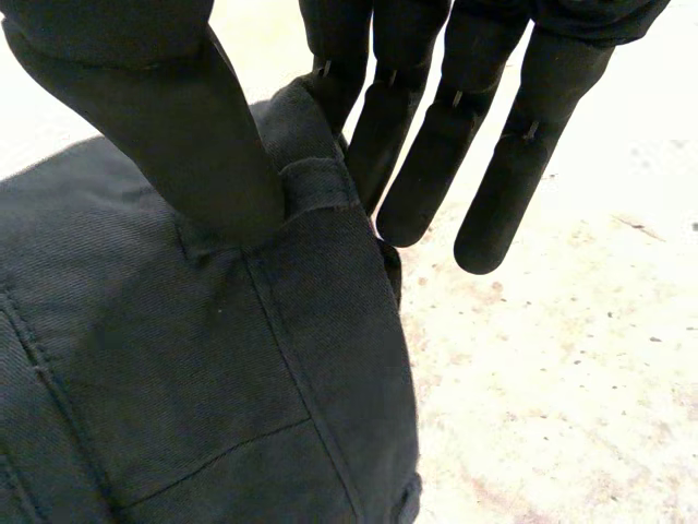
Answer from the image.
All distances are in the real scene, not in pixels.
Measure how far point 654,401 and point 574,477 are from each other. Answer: roughly 13.9 cm
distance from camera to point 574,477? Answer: roughly 54.6 cm
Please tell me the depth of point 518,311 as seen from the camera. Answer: roughly 59.0 cm
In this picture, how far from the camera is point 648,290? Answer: roughly 54.4 cm
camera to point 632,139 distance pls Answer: roughly 56.4 cm
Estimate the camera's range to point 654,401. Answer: roughly 52.9 cm
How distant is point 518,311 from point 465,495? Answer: roughly 26.1 cm
